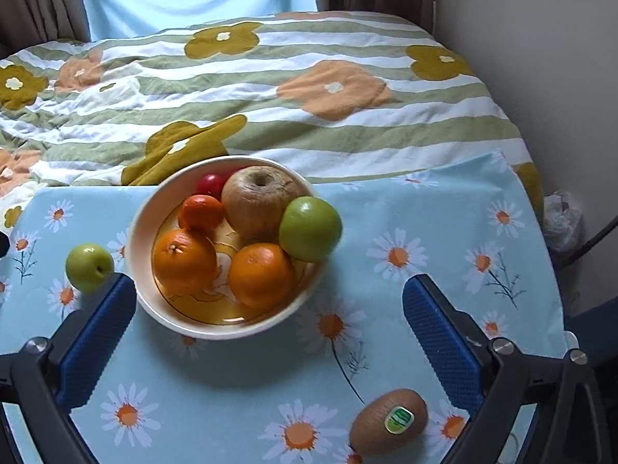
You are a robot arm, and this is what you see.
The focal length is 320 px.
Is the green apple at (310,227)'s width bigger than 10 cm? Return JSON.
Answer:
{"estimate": false}
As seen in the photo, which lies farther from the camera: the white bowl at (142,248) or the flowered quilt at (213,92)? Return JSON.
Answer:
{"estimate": "flowered quilt"}
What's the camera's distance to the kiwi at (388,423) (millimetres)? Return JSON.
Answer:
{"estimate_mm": 172}
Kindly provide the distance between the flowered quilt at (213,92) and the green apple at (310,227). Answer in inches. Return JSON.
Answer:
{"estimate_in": 26.8}
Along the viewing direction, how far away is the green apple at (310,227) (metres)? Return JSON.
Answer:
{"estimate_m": 0.241}
